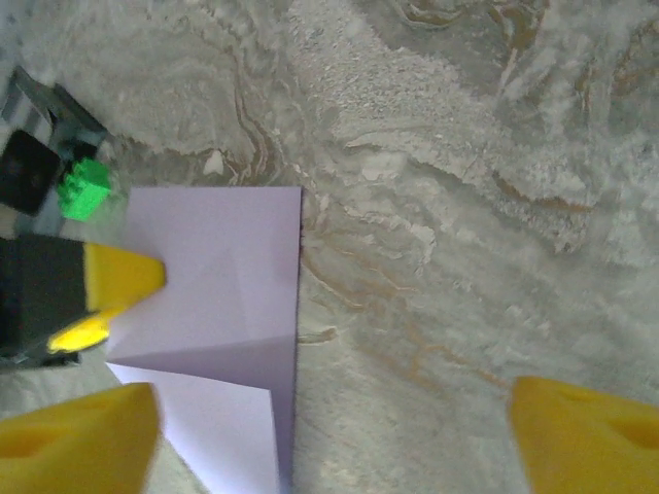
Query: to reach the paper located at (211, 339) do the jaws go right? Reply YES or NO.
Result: NO
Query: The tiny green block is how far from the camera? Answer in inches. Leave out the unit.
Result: 13.6
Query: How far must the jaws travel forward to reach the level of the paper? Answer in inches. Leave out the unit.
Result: 4.5
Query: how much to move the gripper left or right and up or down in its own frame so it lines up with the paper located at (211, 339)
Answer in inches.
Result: 2.7 to the left; 2.8 down
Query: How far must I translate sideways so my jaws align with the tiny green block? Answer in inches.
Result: 8.4 to the left
